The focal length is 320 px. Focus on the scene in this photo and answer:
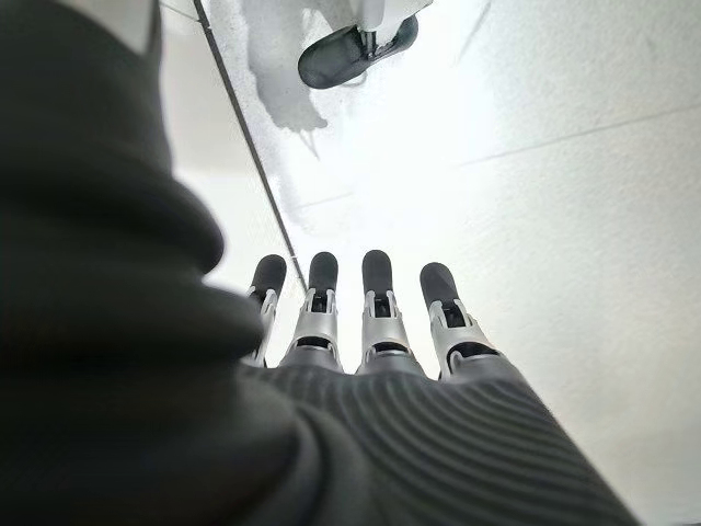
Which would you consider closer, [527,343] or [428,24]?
[428,24]

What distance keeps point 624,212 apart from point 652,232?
0.062 m

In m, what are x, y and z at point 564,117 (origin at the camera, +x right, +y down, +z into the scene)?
(0.359, -0.221, 0.483)

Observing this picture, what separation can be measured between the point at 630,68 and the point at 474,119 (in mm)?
209

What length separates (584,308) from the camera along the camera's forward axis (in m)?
0.607

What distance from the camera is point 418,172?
0.550m

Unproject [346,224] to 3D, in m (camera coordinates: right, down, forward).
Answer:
(0.044, -0.079, 0.606)

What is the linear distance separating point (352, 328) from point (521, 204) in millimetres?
394

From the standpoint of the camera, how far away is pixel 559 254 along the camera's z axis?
1.875 feet

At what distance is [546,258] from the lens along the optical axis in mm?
579

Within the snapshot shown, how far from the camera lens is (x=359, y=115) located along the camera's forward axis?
0.525 m

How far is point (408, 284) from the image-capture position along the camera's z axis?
642mm

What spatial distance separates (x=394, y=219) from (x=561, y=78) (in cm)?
30.8

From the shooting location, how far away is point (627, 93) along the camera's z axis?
1.493ft

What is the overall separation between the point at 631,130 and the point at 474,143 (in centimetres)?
21.8

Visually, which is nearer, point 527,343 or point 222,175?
point 222,175

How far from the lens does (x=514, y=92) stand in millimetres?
482

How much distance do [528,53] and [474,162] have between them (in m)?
0.158

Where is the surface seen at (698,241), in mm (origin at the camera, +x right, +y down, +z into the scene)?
(613, -40, 516)

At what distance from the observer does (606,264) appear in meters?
0.563

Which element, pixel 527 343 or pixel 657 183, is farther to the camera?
pixel 527 343
